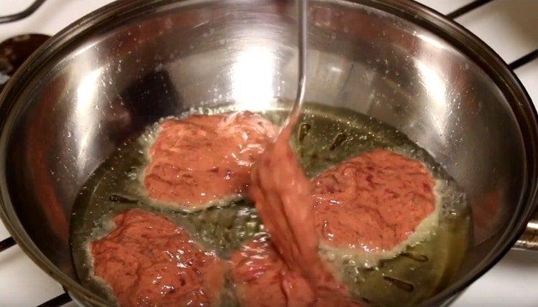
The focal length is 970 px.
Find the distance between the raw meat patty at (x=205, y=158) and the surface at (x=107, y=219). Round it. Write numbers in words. Six centimetres.
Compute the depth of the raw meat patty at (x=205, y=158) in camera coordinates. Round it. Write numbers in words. Fifty-one centimetres.
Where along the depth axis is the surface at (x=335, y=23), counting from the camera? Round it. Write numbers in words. Fifty-two centimetres.
